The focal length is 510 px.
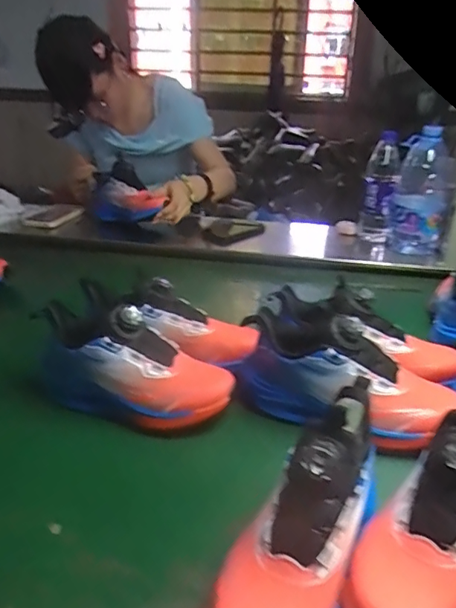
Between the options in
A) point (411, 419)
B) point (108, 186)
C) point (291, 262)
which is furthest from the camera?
point (108, 186)

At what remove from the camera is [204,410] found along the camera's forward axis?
551 mm

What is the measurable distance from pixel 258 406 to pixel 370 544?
0.211 meters

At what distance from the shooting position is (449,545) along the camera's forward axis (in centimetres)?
36.3

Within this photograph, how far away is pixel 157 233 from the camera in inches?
47.45

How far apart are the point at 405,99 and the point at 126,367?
4.082 ft

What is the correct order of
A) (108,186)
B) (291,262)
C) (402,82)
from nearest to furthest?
(291,262) < (108,186) < (402,82)

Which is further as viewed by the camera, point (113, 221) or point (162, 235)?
point (162, 235)

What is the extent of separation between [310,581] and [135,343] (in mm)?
329

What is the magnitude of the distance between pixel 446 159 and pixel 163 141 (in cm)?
73.6

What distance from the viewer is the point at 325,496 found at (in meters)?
0.367

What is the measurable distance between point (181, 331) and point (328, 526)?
32.2 cm

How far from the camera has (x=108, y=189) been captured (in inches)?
46.27

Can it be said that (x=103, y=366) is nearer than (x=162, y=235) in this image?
Yes

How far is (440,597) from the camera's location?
345 millimetres

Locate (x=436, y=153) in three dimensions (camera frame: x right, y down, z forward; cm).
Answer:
(42.4, -30.6, 102.6)

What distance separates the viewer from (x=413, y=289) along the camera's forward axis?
1.049 meters

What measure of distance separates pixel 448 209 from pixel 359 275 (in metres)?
0.219

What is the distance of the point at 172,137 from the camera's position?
1.409 meters

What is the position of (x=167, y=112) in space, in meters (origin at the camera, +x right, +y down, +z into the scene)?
(-0.166, -0.522, 1.383)

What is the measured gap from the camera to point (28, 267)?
90.9 centimetres

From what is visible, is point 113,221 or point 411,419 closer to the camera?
point 411,419

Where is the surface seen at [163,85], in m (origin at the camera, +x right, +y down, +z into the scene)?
(-0.173, -0.584, 1.352)
